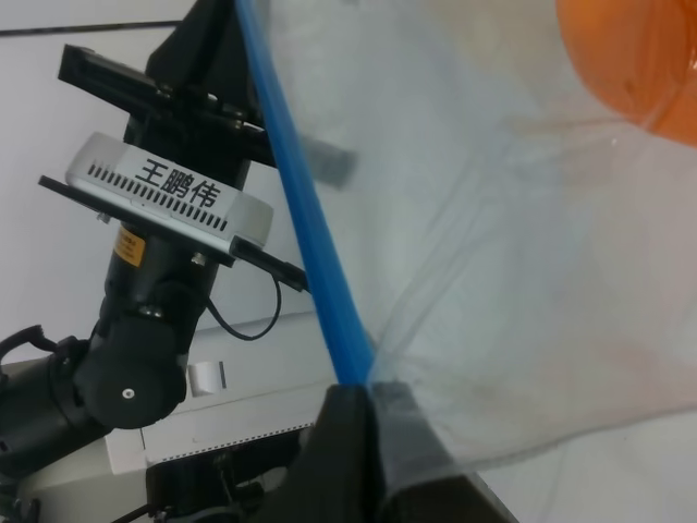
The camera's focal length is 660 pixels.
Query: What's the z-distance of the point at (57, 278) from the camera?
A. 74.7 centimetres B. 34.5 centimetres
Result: A.
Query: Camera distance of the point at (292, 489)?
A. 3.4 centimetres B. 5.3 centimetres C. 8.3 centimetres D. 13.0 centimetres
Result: C.
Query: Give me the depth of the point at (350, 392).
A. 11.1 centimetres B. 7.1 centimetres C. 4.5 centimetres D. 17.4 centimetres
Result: A.
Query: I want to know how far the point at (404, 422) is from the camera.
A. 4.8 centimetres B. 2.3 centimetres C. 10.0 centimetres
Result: C.
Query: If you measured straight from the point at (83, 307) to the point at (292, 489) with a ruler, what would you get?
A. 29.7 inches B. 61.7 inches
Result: A.
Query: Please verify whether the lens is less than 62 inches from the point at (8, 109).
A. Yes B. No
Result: A.
